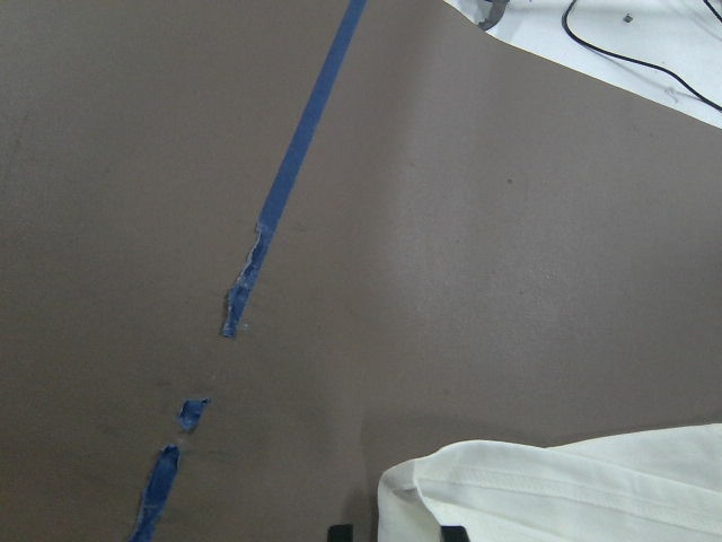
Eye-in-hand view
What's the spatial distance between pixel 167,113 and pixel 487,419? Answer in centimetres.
Around 22.2 centimetres
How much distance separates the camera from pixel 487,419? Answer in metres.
Around 0.242 metres
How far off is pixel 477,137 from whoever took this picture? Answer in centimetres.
Around 31.8 centimetres
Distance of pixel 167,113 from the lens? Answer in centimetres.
Around 27.5 centimetres
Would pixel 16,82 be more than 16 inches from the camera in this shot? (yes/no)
No
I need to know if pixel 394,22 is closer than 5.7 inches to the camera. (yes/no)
No
